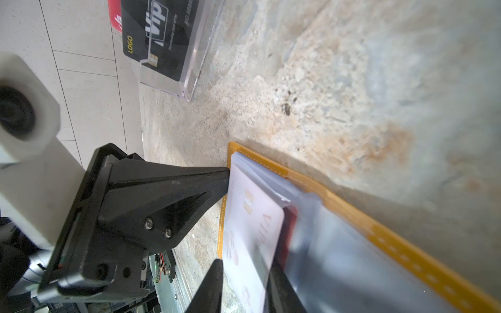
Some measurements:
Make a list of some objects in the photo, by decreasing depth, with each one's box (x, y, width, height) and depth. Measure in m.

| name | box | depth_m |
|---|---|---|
| clear plastic card box | [121, 0, 103, 101] | 0.156 |
| black VIP card | [121, 0, 78, 81] | 0.151 |

